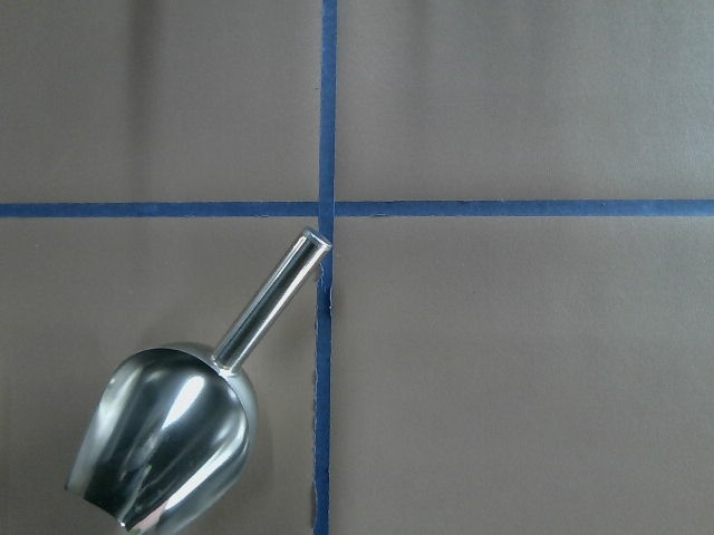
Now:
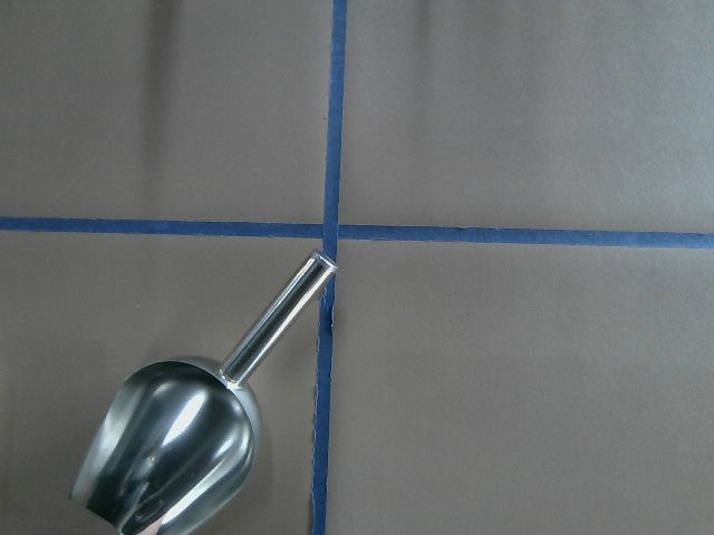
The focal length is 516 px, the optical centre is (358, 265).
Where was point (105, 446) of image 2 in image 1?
[100, 434]
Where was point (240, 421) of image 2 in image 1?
[236, 408]
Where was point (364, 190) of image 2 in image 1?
[360, 163]
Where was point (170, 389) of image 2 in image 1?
[163, 376]
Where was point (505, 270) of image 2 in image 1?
[513, 244]
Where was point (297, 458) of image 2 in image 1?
[297, 445]
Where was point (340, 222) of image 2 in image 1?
[336, 199]
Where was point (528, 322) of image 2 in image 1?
[537, 300]
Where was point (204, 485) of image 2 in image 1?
[204, 472]
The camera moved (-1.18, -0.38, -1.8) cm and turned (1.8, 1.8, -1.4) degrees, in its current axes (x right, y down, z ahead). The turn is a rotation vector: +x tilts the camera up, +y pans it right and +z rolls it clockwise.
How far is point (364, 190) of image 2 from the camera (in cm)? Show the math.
Match in image 1: (360, 163)
Lens distortion: small
Without the rotation = (360, 163) rotated by (-1.8, -1.8, 1.4) degrees = (346, 180)
Disparity in x = 346 − 364 = -18 px
Pixels from centre = 346 − 358 = -12 px
Depth = (focal length × move right − pixels from centre × move ahead) ÷ disparity = (516 × (-1.18) − (-12) × (-1.8)) ÷ (-18) = (-608.88 − 21.6) ÷ (-18) = -630.48 ÷ (-18) = 35.0 cm
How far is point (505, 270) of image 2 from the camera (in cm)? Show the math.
Match in image 1: (513, 244)
Lens distortion: small
Without the rotation = (513, 244) rotated by (-1.8, -1.8, 1.4) degrees = (496, 264)
Disparity in x = 496 − 505 = -9 px, too small to triangulate
Depth by eye ≈ 34.9 cm
